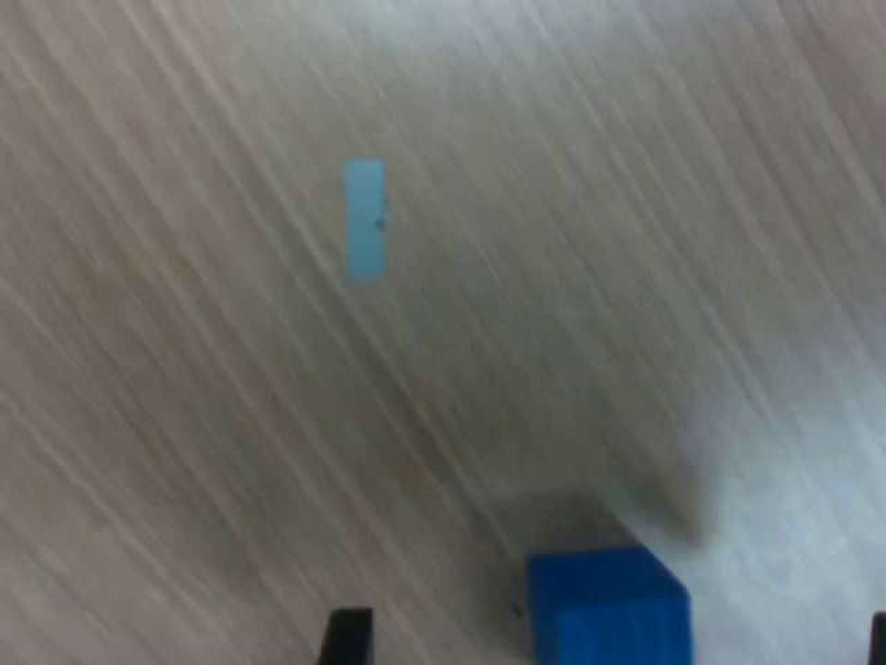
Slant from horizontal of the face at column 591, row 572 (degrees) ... 89
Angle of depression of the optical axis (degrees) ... 82
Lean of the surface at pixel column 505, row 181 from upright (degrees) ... 90
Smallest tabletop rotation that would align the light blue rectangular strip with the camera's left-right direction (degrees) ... 89
